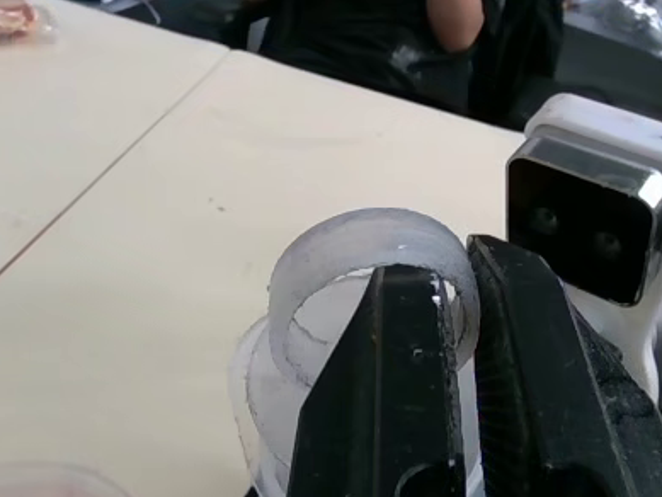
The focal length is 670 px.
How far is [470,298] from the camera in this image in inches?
3.55

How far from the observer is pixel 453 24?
3.429ft

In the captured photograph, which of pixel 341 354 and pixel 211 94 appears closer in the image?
pixel 341 354

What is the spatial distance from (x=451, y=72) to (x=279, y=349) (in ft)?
3.511

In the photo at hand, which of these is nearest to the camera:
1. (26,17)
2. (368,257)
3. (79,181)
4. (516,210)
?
(368,257)

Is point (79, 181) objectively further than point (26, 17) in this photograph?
No

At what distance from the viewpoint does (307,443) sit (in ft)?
0.221

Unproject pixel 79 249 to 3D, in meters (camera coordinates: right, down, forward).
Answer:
(-0.145, 0.000, 0.401)

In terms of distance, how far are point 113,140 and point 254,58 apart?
0.235 meters

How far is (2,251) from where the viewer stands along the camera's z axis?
38.6 cm

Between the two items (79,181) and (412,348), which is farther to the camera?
(79,181)

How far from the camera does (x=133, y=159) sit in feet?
1.609

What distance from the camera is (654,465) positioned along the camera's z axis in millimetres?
62

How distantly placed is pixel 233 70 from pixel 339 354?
621 mm

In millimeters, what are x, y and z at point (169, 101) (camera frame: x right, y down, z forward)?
(-136, -126, 577)

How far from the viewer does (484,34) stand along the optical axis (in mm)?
1105

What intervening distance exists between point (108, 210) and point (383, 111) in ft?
1.050

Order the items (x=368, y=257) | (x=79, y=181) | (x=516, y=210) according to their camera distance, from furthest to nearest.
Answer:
1. (x=79, y=181)
2. (x=516, y=210)
3. (x=368, y=257)

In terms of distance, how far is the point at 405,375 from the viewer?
67mm

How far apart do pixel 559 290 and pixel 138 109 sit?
0.518 m

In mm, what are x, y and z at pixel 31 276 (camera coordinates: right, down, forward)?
(-161, 14, 376)

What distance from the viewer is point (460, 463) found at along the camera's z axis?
0.202ft
